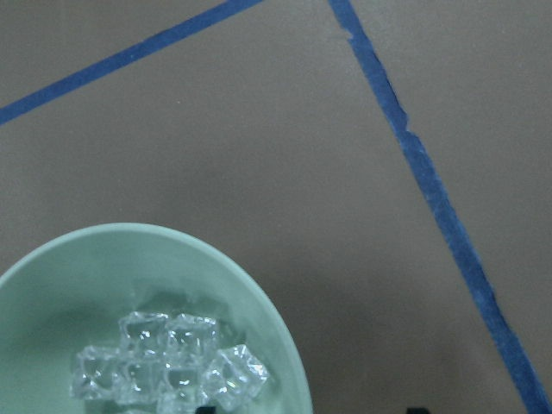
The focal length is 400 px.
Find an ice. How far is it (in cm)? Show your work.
Location: (235, 377)
Edges: (212, 398), (254, 356)
Size in pixels = sqrt((254 - 212)^2 + (398 - 356)^2) = 59 px
True size: about 2.5 cm
Distance = focal length * true size / size in pixels = 400 * 2.5 / 59 = 16.9 cm
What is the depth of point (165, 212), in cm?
20.2
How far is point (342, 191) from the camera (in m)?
0.189
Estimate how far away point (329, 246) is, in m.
0.186
